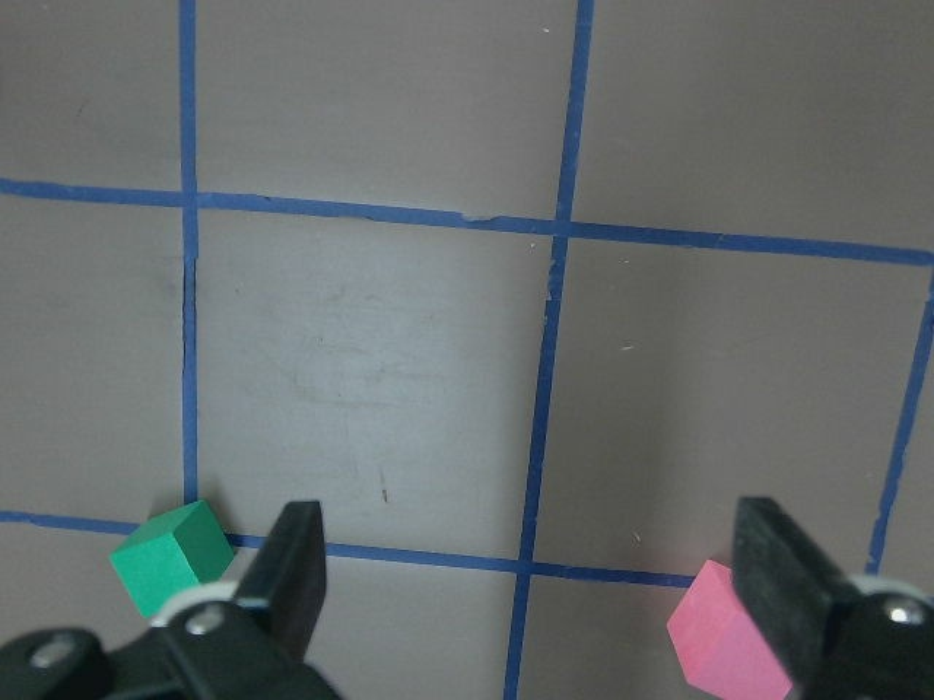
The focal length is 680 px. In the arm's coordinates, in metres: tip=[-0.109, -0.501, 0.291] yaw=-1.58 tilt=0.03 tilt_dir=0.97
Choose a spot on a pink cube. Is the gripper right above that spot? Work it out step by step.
Pink cube: at (724, 655)
Spot straight below the gripper: (516, 323)
Offset right in the picture ~ 0.123 m
Offset up in the picture ~ -0.192 m
Picture right, in the arm's axes = (cos(yaw), sin(yaw)) = (cos(-1.58), sin(-1.58)) = (-0.009, -1.000)
Picture up, in the arm's axes = (-sin(yaw), cos(yaw)) = (1.000, -0.009)
Move = offset right * picture right + offset up * picture up = 0.123 * (-0.009, -1.000) + (-0.192) * (1.000, -0.009) = (-0.193, -0.121) m
New position = tip + move = (-0.109, -0.501) + (-0.193, -0.121) = (-0.302, -0.622) m
Length of the move = sqrt((-0.193)**2 + (-0.121)**2) = 0.228 m
Lined up (within 0.02 m)? 0.228 >= 0.02, so no
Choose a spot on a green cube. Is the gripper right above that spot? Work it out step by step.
Green cube: at (180, 550)
Spot straight below the gripper: (516, 323)
Offset right in the picture ~ -0.209 m
Offset up in the picture ~ -0.133 m
Picture right, in the arm's axes = (cos(yaw), sin(yaw)) = (cos(-1.58), sin(-1.58)) = (-0.009, -1.000)
Picture up, in the arm's axes = (-sin(yaw), cos(yaw)) = (1.000, -0.009)
Move = offset right * picture right + offset up * picture up = -0.209 * (-0.009, -1.000) + (-0.133) * (1.000, -0.009) = (-0.131, 0.210) m
New position = tip + move = (-0.109, -0.501) + (-0.131, 0.210) = (-0.240, -0.291) m
Length of the move = sqrt((-0.131)**2 + 0.210**2) = 0.248 m
Lined up (within 0.02 m)? 0.248 >= 0.02, so no
